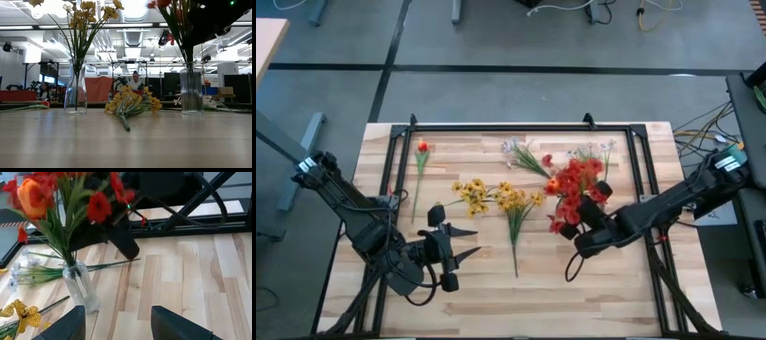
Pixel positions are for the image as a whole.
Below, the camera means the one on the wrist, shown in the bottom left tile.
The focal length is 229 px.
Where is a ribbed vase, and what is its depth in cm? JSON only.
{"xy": [81, 287], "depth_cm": 44.3}
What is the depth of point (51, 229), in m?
0.334
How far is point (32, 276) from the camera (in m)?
0.657
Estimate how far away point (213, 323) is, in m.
0.428
